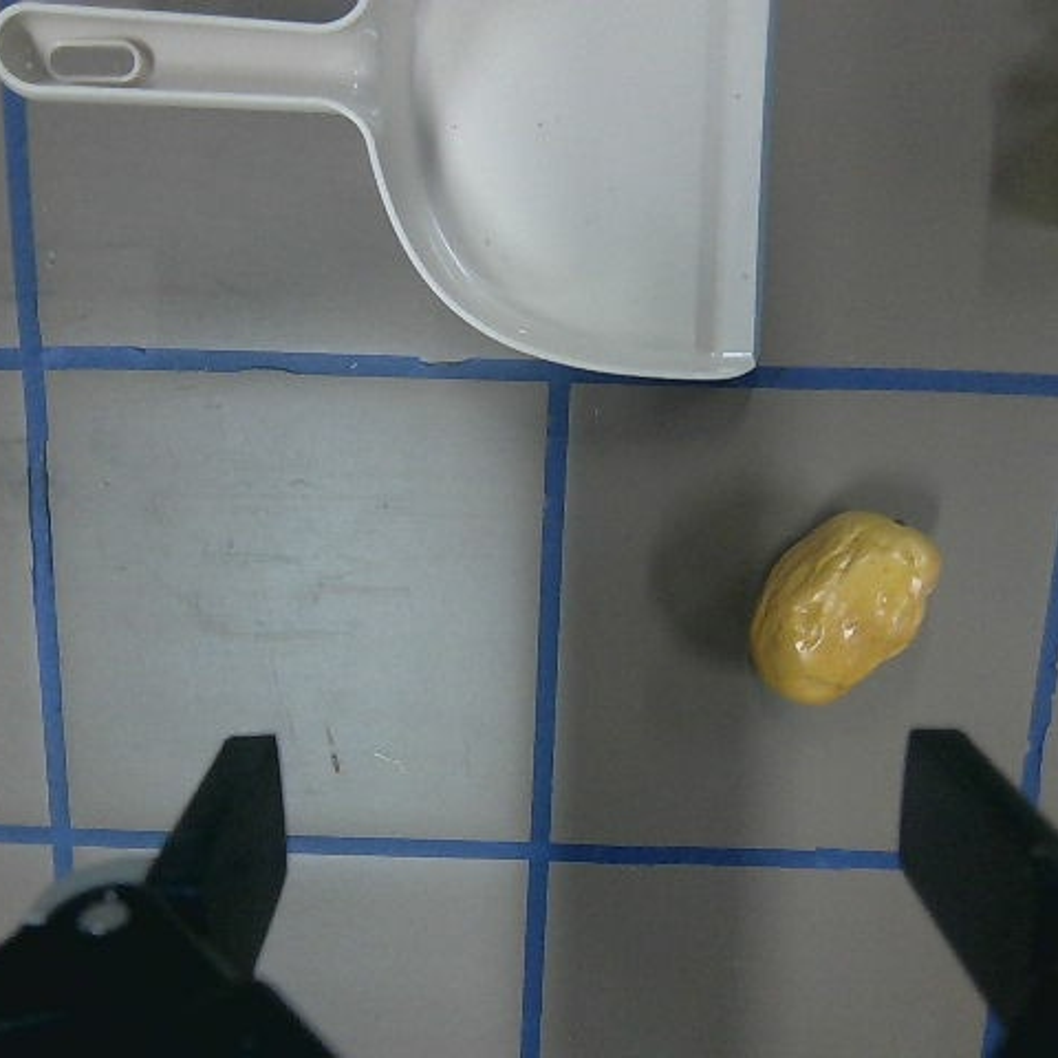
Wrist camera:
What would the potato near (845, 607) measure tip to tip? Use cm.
Roughly 9.5 centimetres at its longest.

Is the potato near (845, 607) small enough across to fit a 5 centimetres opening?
Nope

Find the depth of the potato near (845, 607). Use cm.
I'd estimate 44.2 centimetres.

